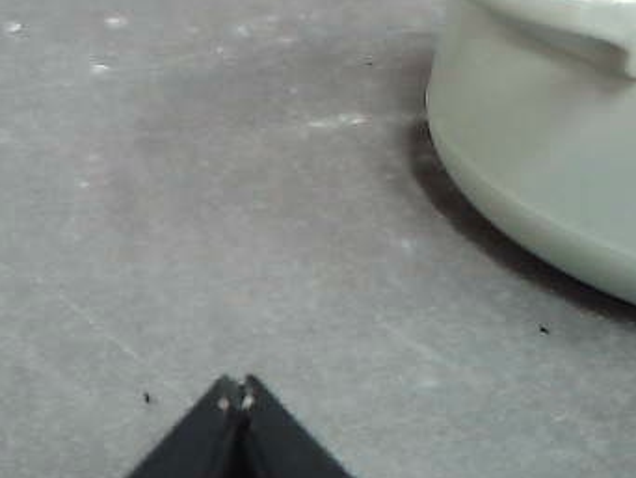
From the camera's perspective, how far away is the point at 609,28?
25.3cm

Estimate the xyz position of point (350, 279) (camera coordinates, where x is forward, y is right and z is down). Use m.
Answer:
(0.330, 0.013, 0.016)

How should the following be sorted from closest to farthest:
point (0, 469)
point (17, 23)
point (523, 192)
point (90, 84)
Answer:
point (0, 469) → point (523, 192) → point (90, 84) → point (17, 23)

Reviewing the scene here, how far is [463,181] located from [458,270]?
0.119 feet

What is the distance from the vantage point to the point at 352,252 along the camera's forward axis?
1.134 ft

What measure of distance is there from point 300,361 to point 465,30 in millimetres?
138

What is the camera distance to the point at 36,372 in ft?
0.90

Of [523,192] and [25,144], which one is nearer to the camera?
[523,192]

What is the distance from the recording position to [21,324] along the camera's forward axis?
11.51 inches

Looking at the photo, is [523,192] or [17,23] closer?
[523,192]

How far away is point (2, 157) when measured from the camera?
38.2 cm

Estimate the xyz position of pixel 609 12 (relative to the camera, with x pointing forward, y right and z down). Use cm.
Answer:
(25.0, 8.2, -6.5)

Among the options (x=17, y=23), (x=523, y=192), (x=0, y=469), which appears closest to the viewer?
(x=0, y=469)

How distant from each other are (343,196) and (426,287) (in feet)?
0.23

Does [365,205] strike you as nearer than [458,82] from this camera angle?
No

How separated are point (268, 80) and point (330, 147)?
0.263 ft

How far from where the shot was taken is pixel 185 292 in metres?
0.32

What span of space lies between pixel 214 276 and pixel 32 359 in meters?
0.08

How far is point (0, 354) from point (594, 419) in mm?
197

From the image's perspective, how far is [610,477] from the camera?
0.866 feet

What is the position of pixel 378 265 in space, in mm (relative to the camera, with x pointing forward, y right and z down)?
(340, 24, 10)

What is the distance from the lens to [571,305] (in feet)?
1.08

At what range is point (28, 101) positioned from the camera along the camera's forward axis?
430 millimetres
